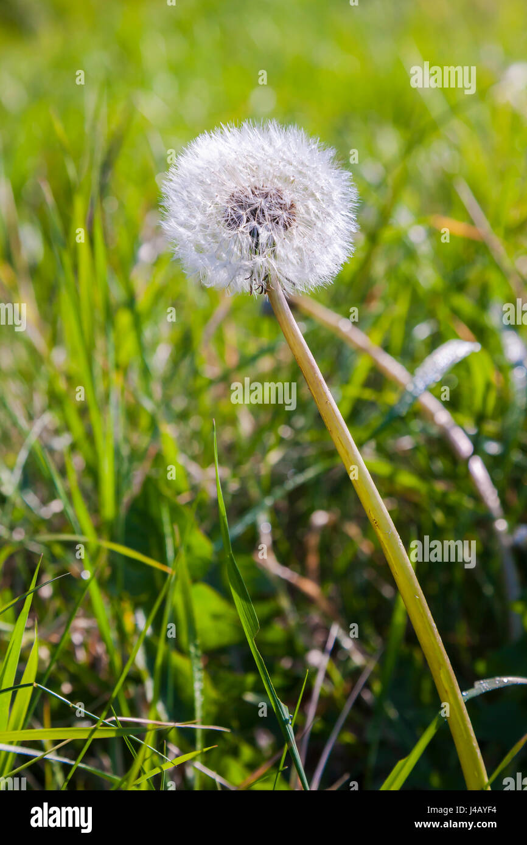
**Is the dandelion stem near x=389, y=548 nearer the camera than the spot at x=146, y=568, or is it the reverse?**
the dandelion stem near x=389, y=548

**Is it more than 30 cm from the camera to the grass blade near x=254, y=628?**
no

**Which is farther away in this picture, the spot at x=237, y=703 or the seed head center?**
the spot at x=237, y=703

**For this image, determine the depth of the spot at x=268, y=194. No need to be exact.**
approx. 21 cm

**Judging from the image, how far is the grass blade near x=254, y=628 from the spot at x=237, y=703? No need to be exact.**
approx. 9 cm

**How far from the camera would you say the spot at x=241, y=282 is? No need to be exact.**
approx. 20 cm

